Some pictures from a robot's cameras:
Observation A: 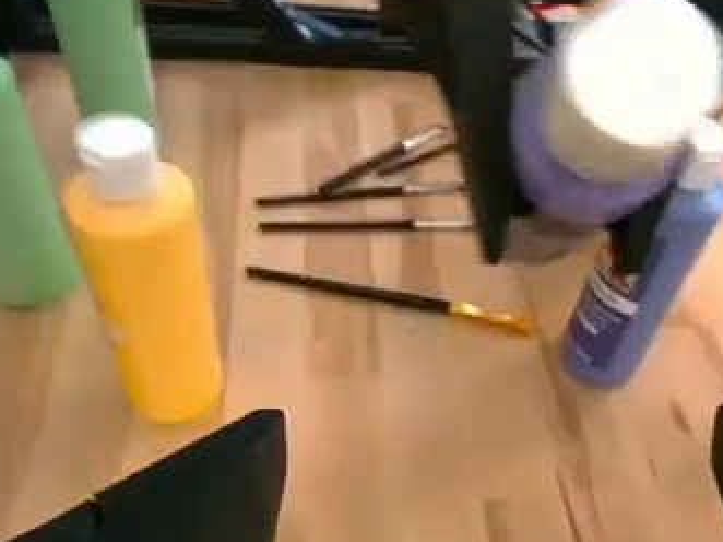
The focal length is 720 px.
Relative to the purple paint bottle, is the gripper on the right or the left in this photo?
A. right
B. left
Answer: B
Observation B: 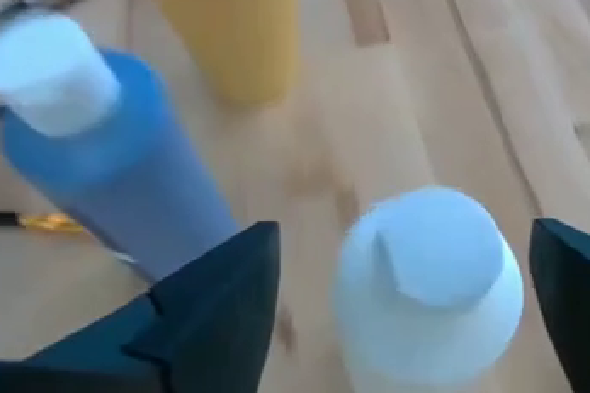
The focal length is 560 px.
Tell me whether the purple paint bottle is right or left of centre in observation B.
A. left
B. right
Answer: A
